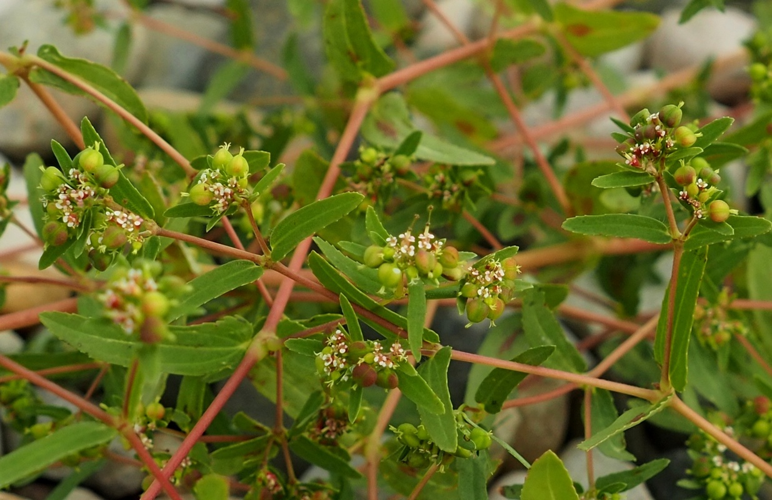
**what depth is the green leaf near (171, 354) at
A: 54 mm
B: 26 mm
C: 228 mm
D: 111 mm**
D: 111 mm

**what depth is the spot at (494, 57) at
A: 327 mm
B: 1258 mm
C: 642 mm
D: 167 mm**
D: 167 mm

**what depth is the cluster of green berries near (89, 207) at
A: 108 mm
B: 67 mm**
A: 108 mm

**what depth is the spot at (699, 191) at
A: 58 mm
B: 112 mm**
B: 112 mm

